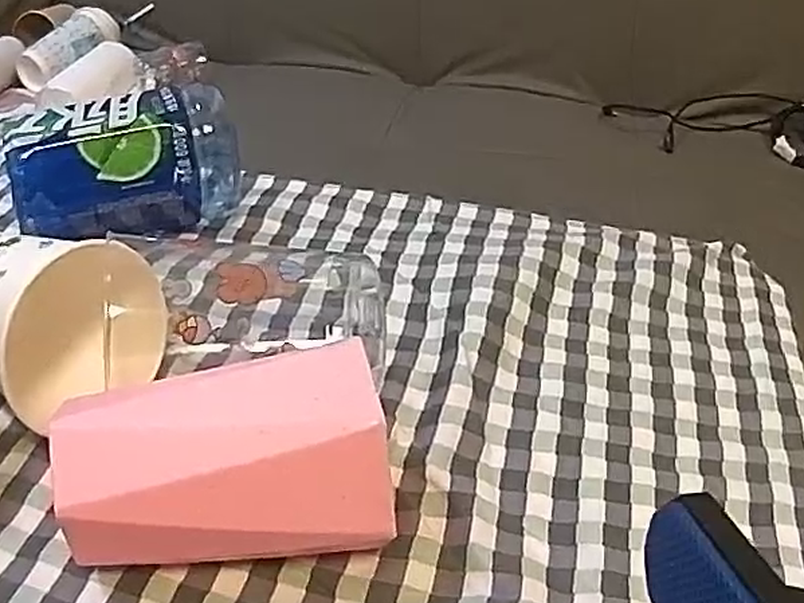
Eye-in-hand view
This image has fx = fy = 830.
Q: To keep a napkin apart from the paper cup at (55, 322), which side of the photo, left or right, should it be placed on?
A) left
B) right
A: B
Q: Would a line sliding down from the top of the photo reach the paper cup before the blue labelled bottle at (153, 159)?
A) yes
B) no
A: B
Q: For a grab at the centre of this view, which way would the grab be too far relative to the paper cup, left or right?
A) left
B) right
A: B
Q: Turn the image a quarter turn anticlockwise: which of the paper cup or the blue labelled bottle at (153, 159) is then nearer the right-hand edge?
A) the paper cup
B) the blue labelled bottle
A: A
